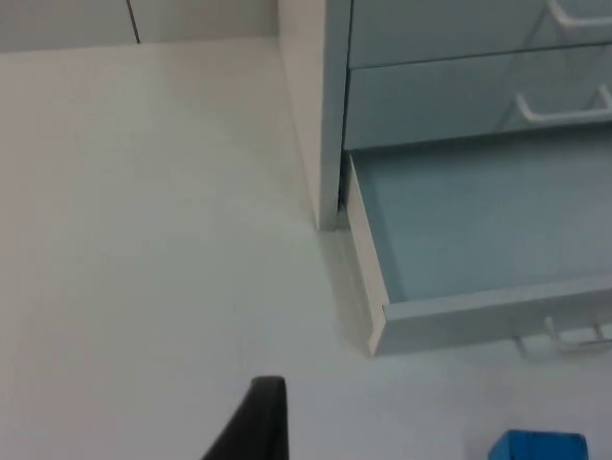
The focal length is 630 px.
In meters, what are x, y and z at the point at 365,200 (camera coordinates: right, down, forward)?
(0.050, -0.025, 0.533)

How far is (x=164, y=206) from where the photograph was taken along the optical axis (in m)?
0.563

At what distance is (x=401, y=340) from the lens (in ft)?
1.485

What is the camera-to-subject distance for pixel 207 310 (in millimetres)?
499

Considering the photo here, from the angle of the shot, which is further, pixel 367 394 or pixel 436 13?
pixel 367 394

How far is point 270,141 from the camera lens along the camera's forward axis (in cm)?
61.3

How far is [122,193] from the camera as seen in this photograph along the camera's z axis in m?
0.572

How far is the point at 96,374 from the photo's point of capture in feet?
1.529

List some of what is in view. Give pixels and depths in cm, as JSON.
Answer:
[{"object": "block", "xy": [538, 456], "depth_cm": 38.4}, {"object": "open drawer", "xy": [483, 315], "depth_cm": 43.4}]

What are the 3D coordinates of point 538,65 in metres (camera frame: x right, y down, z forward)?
(0.156, -0.111, 0.433)

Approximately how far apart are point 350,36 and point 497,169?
0.227 meters

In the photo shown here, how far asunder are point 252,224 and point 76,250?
149 millimetres

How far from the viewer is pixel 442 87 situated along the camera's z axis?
1.419 ft

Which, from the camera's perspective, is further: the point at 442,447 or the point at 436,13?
the point at 442,447

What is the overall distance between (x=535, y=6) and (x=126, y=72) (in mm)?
432

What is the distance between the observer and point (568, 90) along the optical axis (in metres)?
0.457

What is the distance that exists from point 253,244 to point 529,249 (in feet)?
0.745

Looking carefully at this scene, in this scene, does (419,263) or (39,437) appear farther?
(419,263)
